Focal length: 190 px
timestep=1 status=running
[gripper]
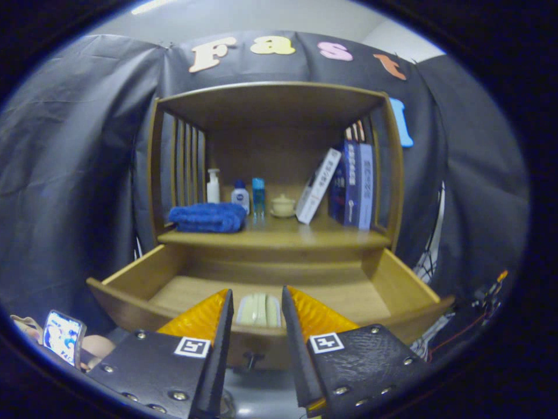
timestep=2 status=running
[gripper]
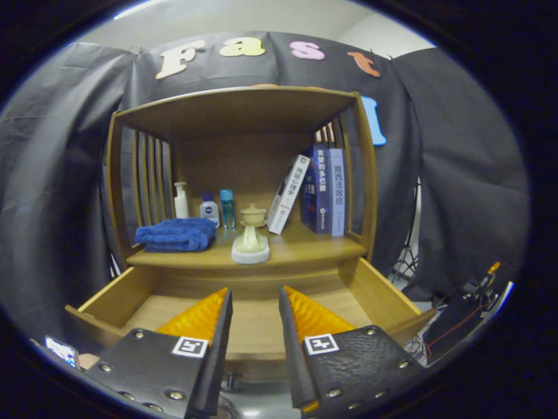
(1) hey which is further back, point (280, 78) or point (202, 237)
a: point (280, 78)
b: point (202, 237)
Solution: a
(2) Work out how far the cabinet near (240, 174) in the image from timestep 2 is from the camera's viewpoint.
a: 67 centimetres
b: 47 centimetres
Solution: a
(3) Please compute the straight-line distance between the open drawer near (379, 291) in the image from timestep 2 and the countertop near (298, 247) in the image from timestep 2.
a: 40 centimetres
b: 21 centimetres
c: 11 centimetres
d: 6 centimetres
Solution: b
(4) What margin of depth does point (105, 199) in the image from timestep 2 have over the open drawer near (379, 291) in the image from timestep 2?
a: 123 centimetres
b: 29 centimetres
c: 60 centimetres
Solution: b
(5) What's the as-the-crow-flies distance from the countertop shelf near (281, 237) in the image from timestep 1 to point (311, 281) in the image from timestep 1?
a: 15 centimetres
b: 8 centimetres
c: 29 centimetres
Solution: a
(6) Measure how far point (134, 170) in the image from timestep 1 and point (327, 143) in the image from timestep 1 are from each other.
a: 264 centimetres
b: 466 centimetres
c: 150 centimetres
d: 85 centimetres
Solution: d
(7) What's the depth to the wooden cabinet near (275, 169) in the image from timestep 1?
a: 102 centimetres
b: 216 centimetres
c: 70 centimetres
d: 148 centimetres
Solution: c
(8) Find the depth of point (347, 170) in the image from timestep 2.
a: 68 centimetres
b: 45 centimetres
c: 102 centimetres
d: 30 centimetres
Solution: b
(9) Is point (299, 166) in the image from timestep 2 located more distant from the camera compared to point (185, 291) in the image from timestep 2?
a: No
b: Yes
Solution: b
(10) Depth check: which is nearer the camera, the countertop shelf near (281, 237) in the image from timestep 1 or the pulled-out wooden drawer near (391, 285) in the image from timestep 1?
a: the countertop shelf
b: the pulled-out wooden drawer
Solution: b
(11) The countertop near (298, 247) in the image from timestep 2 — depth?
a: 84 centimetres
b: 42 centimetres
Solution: b
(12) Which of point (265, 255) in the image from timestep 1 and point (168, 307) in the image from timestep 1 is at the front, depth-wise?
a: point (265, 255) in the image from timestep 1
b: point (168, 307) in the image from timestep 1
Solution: b
